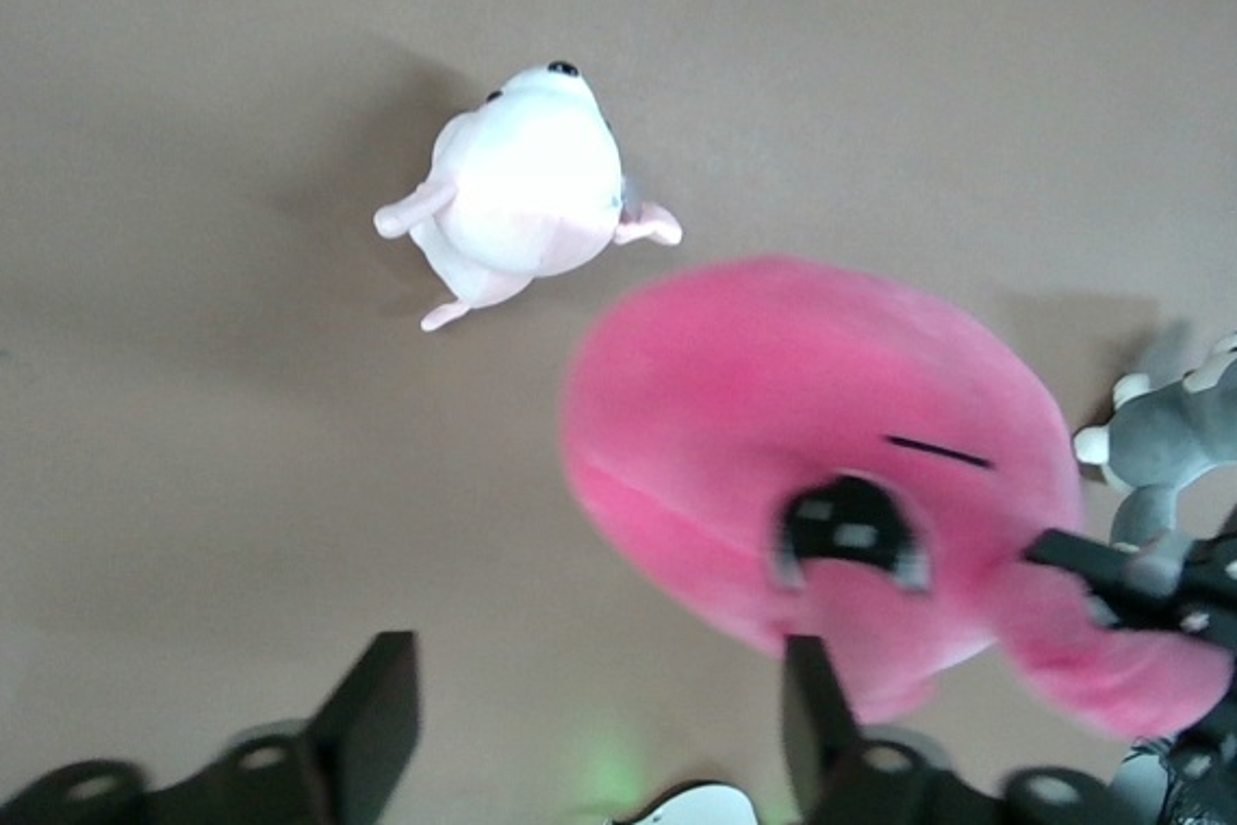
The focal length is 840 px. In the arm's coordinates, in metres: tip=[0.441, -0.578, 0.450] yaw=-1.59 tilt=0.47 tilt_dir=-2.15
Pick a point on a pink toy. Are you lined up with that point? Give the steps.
Pink toy: pixel (734, 385)
Where the gripper would land: (365, 279)
Gap right in the image ~ 0.104 m
Gap up in the image ~ 0.007 m, ignoring height (the point only appears below the landing spot because of the viewpoint)
Image right, in the arm's axes = (cos(yaw), sin(yaw)) = (cos(-1.59), sin(-1.59)) = (-0.019, -1.000)
Image up, in the arm's axes = (-sin(yaw), cos(yaw)) = (1.000, -0.019)
Move = gap right * image right + gap up * image up = 0.104 * (-0.019, -1.000) + 0.007 * (1.000, -0.019) = (0.005, -0.104) m
Target = tip + move = (0.441, -0.578) + (0.005, -0.104) = (0.446, -0.682) m
Distance to move = sqrt(0.005**2 + (-0.104)**2) = 0.104 m
Lined up (within 0.02 m)? 0.104 >= 0.02, so no
